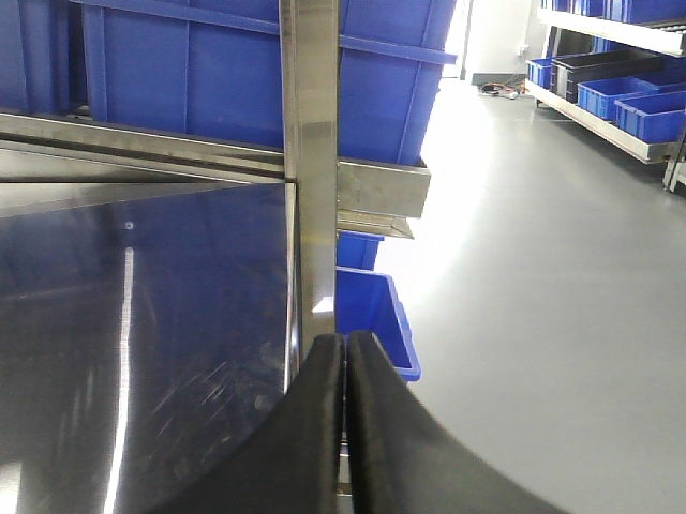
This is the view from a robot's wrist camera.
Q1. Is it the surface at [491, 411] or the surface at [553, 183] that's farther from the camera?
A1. The surface at [553, 183]

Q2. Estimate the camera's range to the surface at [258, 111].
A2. Approximately 71 cm

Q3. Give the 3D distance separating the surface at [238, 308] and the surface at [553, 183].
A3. Approximately 280 cm

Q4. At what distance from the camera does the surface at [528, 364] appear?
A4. Approximately 157 cm

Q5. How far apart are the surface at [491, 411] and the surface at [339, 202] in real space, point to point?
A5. Approximately 92 cm

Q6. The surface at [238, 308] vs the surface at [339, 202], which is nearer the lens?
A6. The surface at [238, 308]

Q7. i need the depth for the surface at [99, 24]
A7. Approximately 65 cm

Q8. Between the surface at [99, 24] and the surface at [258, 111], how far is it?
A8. Approximately 21 cm

